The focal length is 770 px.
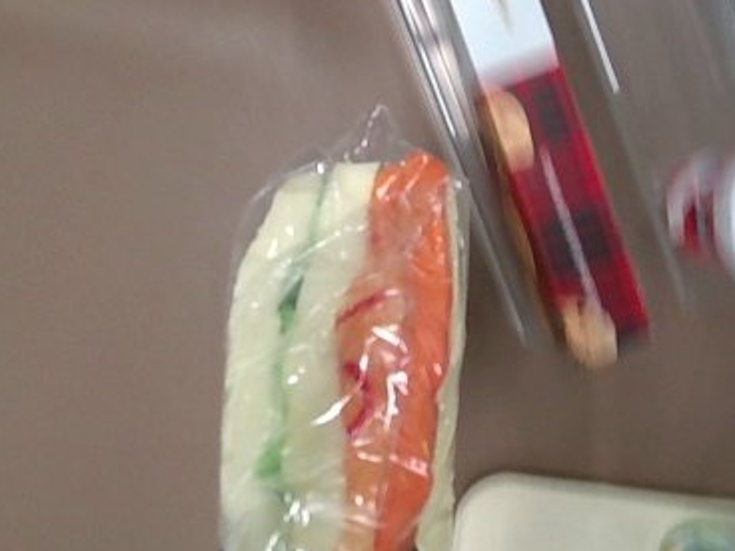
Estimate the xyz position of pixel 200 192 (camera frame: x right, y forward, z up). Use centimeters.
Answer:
(-10.5, 48.6, 5.2)

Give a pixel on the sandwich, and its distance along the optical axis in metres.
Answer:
(338, 448), 0.137 metres

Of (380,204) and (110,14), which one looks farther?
(110,14)

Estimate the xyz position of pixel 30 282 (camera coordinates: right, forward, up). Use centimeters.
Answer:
(-21.7, 49.9, -0.4)

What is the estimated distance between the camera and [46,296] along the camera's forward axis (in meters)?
0.499

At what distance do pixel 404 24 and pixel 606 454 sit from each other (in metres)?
0.299

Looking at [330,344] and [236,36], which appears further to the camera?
[236,36]

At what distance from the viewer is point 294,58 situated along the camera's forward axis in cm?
47.2

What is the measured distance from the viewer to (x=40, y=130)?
48.7cm

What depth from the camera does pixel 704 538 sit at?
1.577 ft

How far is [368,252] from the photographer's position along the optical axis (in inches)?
6.65

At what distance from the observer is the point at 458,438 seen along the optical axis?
496 mm

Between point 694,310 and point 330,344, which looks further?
point 694,310

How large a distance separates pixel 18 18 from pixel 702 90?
42.2cm

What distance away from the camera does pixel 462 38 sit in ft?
1.186

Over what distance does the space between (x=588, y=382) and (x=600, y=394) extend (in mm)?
11

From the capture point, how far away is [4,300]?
501mm

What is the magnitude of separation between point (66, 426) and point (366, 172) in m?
0.396
